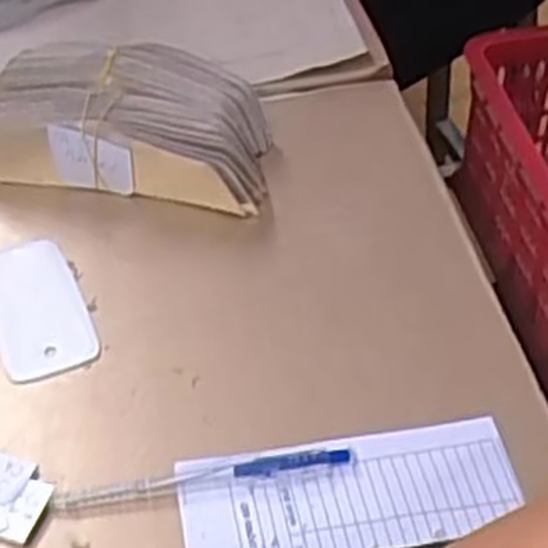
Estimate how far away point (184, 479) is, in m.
0.43
